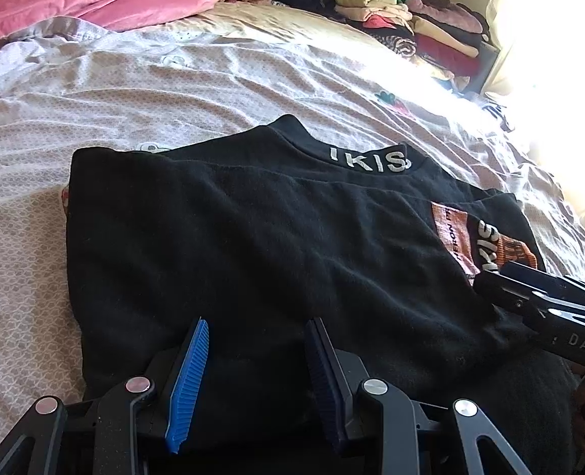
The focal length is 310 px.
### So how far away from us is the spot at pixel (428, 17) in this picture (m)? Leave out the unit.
1.333

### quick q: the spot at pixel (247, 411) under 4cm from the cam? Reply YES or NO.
NO

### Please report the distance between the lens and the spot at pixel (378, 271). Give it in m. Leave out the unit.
0.158

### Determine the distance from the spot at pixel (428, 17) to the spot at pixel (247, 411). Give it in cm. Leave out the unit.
198.7

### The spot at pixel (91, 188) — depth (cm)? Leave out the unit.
12.9

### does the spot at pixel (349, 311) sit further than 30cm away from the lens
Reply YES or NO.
NO

